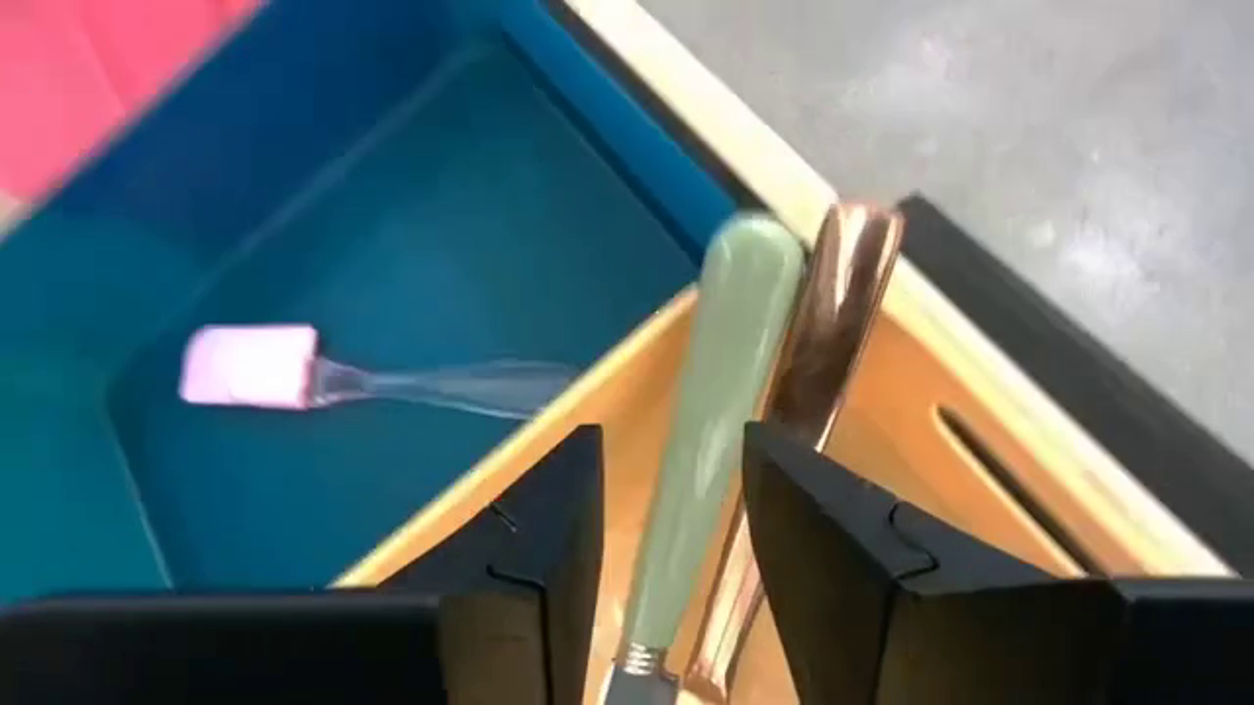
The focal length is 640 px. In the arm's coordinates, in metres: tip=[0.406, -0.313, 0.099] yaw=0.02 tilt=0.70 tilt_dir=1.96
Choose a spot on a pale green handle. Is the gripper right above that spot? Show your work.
Pale green handle: pixel (710, 353)
Where the gripper would land: (709, 469)
Error right in the image ≈ 0.002 m
Error up in the image ≈ 0.022 m
Image right, in the arm's axes = (cos(yaw), sin(yaw)) = (cos(0.02), sin(0.02)) = (1.000, 0.020)
Image up, in the arm's axes = (-sin(yaw), cos(yaw)) = (-0.020, 1.000)
Move = error right × image right + error up × image up = 0.002 × (1.000, 0.020) + 0.022 × (-0.020, 1.000) = (0.002, 0.022) m
Goal = tip + move = (0.406, -0.313) + (0.002, 0.022) = (0.408, -0.291) m
Distance to move = √(0.002² + 0.022²) = 0.022 m
Lined up (within 0.02 m)? 0.022 ≥ 0.02, so no
